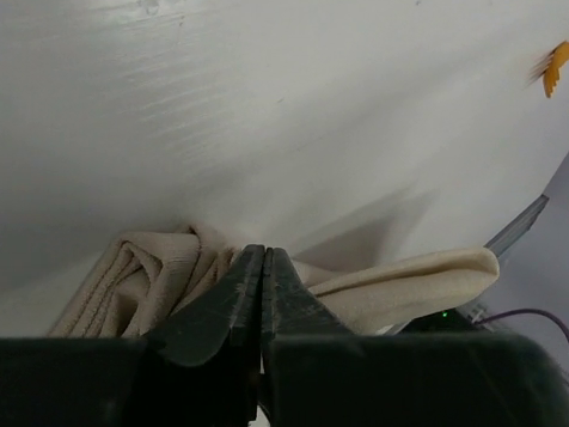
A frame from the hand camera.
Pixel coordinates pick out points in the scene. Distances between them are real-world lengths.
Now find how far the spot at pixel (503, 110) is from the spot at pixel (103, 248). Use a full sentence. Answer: A string stretched from the spot at pixel (103, 248) to the spot at pixel (503, 110) would measure 0.290 metres.
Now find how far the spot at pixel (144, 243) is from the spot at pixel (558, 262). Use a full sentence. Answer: A string stretched from the spot at pixel (558, 262) to the spot at pixel (144, 243) would measure 0.795 metres.
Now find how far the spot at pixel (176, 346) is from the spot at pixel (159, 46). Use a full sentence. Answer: A string stretched from the spot at pixel (159, 46) to the spot at pixel (176, 346) would measure 0.070 metres.
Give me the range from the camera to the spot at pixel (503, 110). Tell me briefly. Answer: The depth of the spot at pixel (503, 110) is 0.323 metres.
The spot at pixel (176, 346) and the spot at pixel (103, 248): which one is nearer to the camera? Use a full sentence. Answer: In this photo, of the spot at pixel (176, 346) and the spot at pixel (103, 248), the one closer to the camera is the spot at pixel (176, 346).
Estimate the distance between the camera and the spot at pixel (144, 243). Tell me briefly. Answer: The spot at pixel (144, 243) sits 0.134 metres from the camera.
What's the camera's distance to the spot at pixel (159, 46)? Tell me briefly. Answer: The depth of the spot at pixel (159, 46) is 0.107 metres.
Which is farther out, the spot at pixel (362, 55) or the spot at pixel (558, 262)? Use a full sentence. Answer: Comparing how far the spot at pixel (362, 55) and the spot at pixel (558, 262) are from the camera, the farther is the spot at pixel (558, 262).
